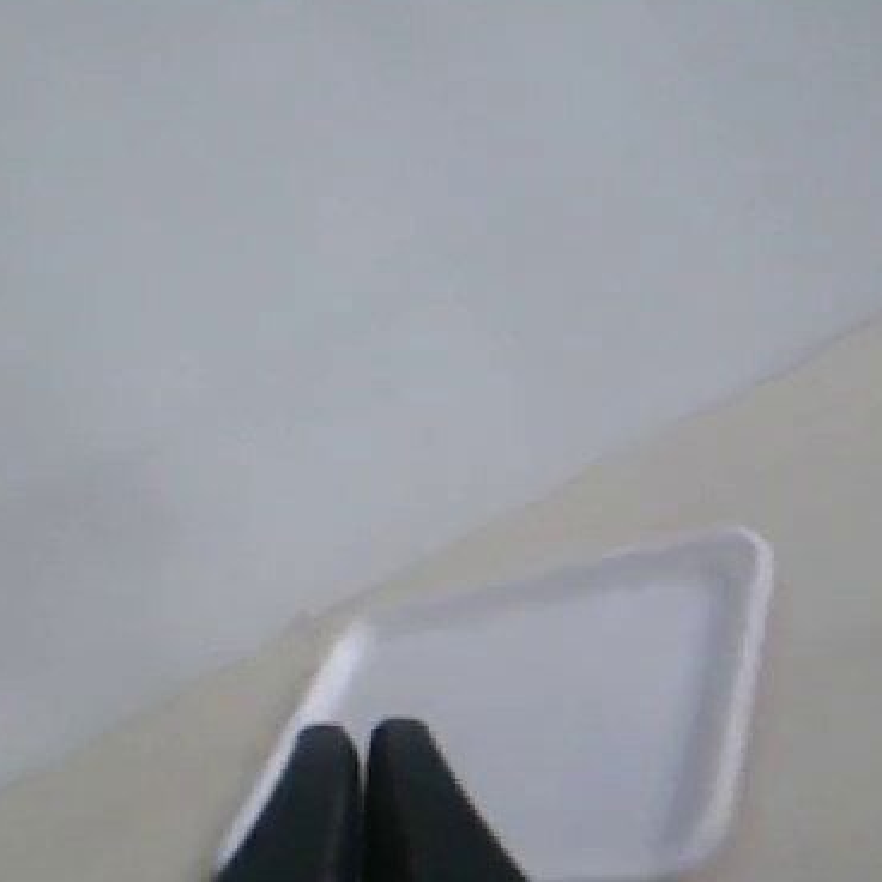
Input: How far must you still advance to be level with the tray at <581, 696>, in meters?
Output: 0.377 m.
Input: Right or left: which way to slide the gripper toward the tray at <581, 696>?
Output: Right.
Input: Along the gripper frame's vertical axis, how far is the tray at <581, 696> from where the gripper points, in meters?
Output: Down: 0.207 m.
